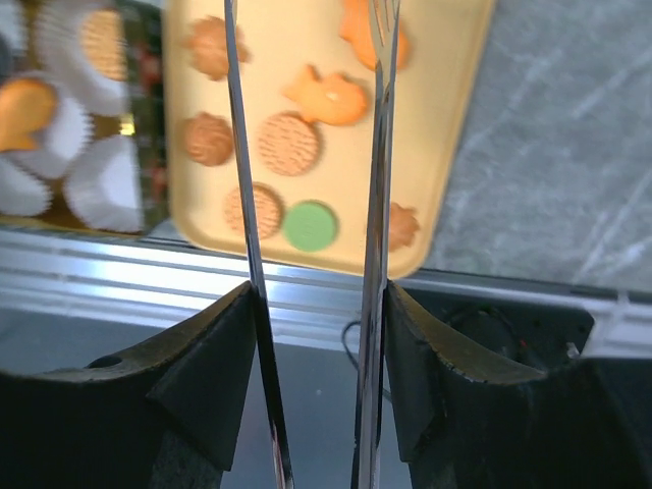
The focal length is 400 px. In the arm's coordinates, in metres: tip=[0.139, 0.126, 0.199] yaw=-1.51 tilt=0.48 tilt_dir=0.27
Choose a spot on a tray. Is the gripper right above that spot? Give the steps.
Tray: pixel (433, 132)
Where the gripper would land: (354, 171)
Gap right in the picture ≈ 0.059 m
Gap up in the picture ≈ 0.031 m
Picture right, in the arm's axes = (cos(yaw), sin(yaw)) = (cos(-1.51), sin(-1.51)) = (0.061, -0.998)
Picture up, in the arm's axes = (-sin(yaw), cos(yaw)) = (0.998, 0.061)
Move = gap right · picture right + gap up · picture up = 0.059 · (0.061, -0.998) + 0.031 · (0.998, 0.061) = (0.035, -0.057) m
Goal = tip + move = (0.139, 0.126) + (0.035, -0.057) = (0.174, 0.069) m
Distance to move = √(0.035² + (-0.057)²) = 0.067 m
Lined up (within 0.02 m)? 0.067 ≥ 0.02, so no
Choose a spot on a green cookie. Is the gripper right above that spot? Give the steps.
Green cookie: pixel (311, 225)
Where the gripper would land: (354, 171)
Gap right in the picture ≈ -0.036 m
Gap up in the picture ≈ -0.045 m
Picture right, in the arm's axes = (cos(yaw), sin(yaw)) = (cos(-1.51), sin(-1.51)) = (0.061, -0.998)
Picture up, in the arm's axes = (-sin(yaw), cos(yaw)) = (0.998, 0.061)
Move = gap right · picture right + gap up · picture up = -0.036 · (0.061, -0.998) + (-0.045) · (0.998, 0.061) = (-0.047, 0.033) m
Goal = tip + move = (0.139, 0.126) + (-0.047, 0.033) = (0.092, 0.159) m
Distance to move = √((-0.047)² + 0.033²) = 0.057 m
Lined up (within 0.02 m)? 0.057 ≥ 0.02, so no
